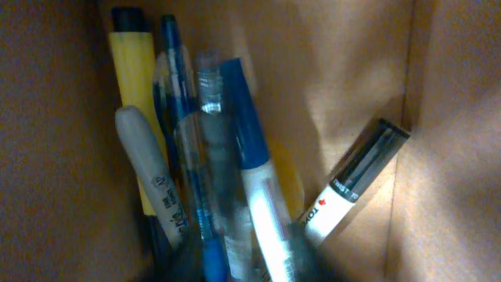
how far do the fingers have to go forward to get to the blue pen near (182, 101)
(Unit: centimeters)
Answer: 2.2cm
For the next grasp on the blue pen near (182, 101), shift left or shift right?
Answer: left
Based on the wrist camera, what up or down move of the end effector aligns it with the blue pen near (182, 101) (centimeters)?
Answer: 4.4cm up
